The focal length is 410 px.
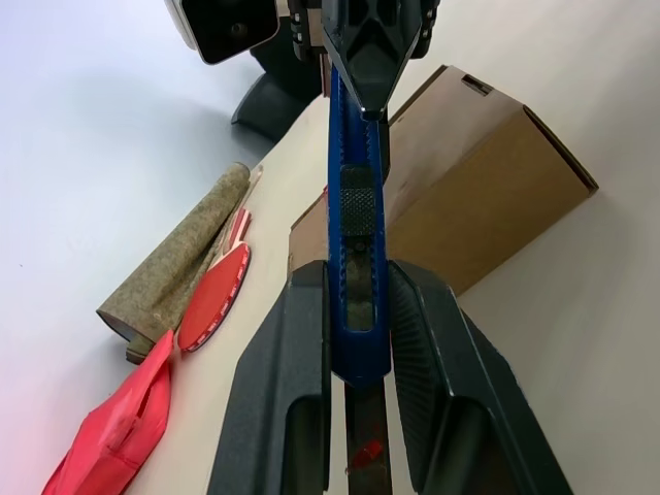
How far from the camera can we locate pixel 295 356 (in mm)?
64

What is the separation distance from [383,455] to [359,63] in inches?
3.82

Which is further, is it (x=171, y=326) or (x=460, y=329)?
(x=171, y=326)

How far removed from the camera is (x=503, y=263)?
199 mm

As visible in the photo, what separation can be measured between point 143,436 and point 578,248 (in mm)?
457

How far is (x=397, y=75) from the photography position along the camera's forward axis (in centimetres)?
11.3

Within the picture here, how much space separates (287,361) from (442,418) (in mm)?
25

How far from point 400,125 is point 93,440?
462 millimetres

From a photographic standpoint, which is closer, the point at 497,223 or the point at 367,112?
the point at 367,112

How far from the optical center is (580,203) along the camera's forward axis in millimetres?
180

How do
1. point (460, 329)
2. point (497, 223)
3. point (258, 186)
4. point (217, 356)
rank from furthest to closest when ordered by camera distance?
point (258, 186) > point (217, 356) > point (497, 223) > point (460, 329)

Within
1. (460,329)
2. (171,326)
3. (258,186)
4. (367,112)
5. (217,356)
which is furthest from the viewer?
(258,186)

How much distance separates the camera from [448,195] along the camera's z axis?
6.94 inches

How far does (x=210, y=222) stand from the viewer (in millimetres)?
715

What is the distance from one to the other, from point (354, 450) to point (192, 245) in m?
0.642

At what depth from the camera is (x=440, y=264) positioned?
0.642 ft

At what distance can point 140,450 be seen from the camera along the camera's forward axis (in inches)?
17.35

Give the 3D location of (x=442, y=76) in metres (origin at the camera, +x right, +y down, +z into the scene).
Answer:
(0.066, -0.097, 0.229)

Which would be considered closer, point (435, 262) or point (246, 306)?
point (435, 262)

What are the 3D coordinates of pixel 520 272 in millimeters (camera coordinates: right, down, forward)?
(91, 12, 189)

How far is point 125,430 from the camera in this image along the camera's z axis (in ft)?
1.430

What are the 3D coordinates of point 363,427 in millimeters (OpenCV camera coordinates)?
(8, 36, 82)
